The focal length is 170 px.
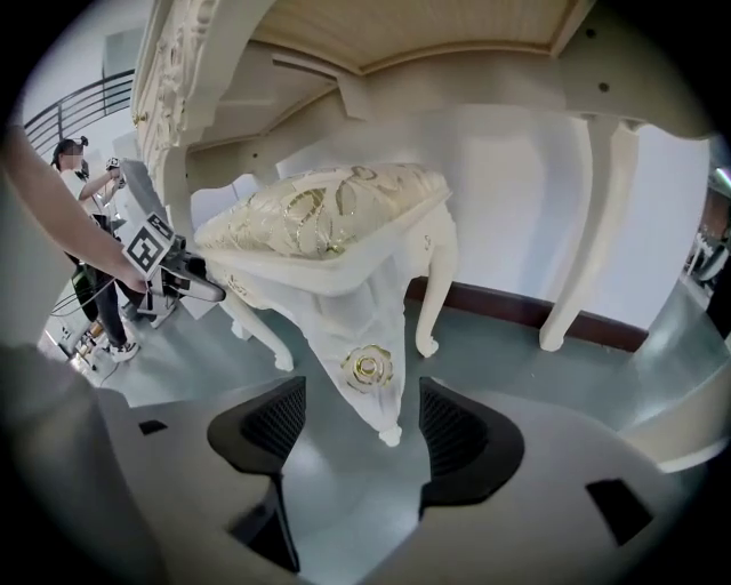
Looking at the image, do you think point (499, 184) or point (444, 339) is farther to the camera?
point (444, 339)

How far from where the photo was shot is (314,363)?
47.9 cm

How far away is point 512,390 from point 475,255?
0.35 m

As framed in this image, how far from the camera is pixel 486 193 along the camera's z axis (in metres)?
0.32

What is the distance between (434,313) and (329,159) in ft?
1.70

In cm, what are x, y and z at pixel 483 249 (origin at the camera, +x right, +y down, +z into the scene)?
(31.4, -11.2, 39.3)

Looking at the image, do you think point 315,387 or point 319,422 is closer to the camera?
point 319,422

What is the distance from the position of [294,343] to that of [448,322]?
0.50 metres

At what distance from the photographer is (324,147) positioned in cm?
41.6

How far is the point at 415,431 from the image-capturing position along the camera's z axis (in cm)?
30.0

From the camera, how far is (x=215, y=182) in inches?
14.48

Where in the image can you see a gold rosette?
(368, 368)

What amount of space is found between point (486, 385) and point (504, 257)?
0.32 m

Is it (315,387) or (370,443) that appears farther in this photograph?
(315,387)

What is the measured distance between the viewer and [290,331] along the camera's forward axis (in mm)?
597

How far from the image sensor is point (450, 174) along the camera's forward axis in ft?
1.09

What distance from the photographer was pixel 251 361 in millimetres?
514

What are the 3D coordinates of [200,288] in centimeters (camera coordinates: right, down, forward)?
(-25.9, -0.7, 21.7)
